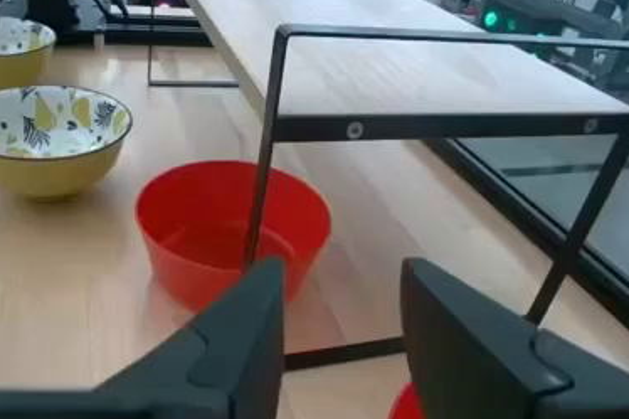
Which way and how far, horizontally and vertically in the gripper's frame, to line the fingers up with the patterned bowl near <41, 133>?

20.5 cm left; 4.1 cm down

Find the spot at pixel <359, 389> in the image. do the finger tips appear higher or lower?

higher

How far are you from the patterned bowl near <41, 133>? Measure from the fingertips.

37.2 cm

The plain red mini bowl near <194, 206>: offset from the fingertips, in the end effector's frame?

7.8 cm left; 7.5 cm down; 24.3 cm forward

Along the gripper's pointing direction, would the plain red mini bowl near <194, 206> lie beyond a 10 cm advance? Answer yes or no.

yes

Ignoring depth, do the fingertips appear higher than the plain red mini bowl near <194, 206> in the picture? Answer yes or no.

no

